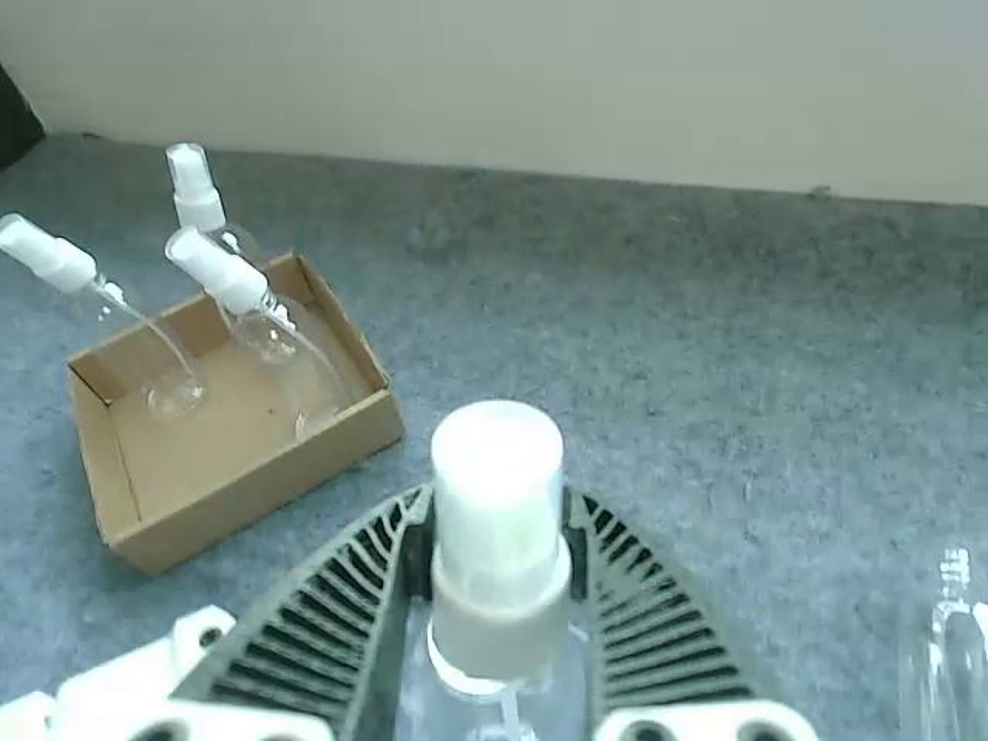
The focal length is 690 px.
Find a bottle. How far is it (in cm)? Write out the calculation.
Location: (156, 369)
Edges: (16, 215), (191, 409)
Size in pixels = √((191 − 16)² + (409 − 215)²) = 261 px
Real size ≈ 14.8 cm
Distance from the camera = focal length × real size ÷ size in pixels = 690 × 14.8 ÷ 261 = 39.1 cm
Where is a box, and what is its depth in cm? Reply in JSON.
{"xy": [176, 485], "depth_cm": 39.7}
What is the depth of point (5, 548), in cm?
38.6
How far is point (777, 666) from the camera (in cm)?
29.5
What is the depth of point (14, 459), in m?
0.427
